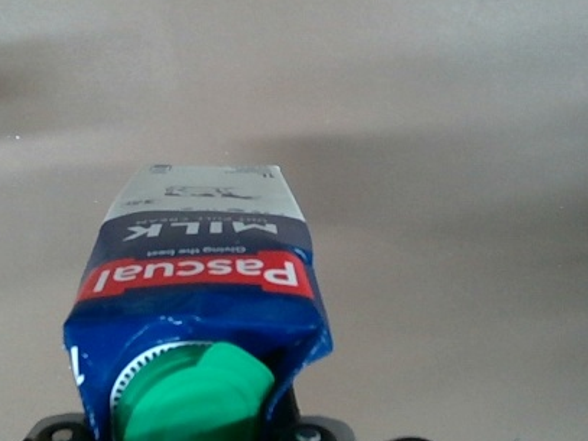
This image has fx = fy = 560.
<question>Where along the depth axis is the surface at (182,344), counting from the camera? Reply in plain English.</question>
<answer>Approximately 11.6 cm.</answer>
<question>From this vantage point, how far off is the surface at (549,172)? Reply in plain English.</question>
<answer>Roughly 49.9 cm.</answer>
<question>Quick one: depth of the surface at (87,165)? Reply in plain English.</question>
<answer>Depth: 44.7 cm.</answer>
